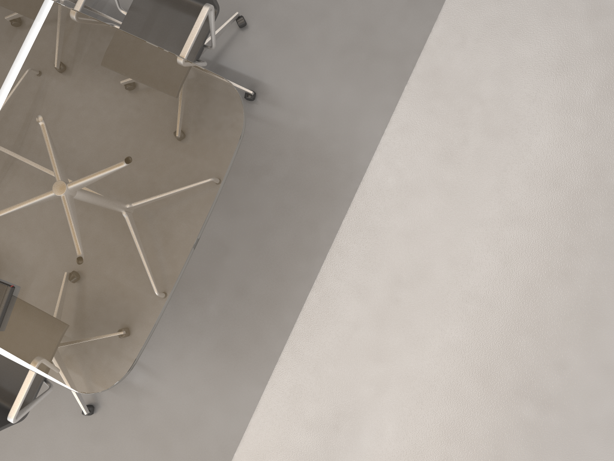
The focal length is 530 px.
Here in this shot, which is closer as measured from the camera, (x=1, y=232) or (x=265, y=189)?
(x=1, y=232)

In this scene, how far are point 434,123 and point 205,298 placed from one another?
4.73 ft

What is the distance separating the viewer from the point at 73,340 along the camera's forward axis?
2.02m

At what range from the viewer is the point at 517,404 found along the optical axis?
2.43 meters

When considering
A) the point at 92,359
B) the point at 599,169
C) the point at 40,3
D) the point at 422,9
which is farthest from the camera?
the point at 422,9

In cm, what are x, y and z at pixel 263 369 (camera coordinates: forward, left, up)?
(262, 21, -68)

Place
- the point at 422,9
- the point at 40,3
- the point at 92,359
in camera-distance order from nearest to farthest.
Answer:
the point at 92,359
the point at 40,3
the point at 422,9

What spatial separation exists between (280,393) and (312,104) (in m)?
1.46

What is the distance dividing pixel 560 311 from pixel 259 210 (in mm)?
1508

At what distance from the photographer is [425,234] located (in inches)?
102

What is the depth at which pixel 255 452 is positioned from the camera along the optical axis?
2.59 m

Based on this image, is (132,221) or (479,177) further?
(479,177)

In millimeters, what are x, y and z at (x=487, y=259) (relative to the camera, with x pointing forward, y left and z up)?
(2523, -855, -138)

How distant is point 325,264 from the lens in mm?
2636

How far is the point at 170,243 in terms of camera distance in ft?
6.57

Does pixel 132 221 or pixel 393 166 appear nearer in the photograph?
pixel 132 221

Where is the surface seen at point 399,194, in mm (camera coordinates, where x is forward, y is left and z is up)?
(2619, -456, 176)

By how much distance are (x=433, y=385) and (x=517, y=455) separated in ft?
1.55

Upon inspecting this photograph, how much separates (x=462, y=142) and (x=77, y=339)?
1.93 m

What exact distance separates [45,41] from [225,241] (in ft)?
3.90

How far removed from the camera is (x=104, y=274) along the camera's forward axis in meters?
2.03

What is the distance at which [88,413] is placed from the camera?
2667 mm

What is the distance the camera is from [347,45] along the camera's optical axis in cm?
274
